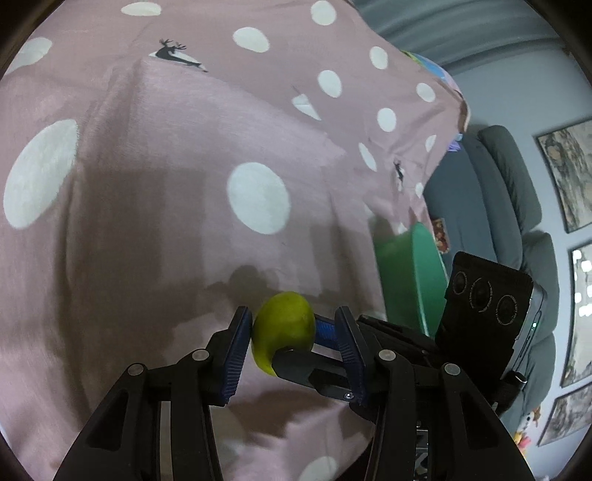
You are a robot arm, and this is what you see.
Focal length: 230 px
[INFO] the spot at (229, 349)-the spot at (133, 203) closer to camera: the spot at (229, 349)
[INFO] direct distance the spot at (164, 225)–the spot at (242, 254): 64 mm
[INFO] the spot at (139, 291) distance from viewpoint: 112 mm
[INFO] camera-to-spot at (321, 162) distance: 264 mm
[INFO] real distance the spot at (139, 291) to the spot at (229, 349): 74 mm
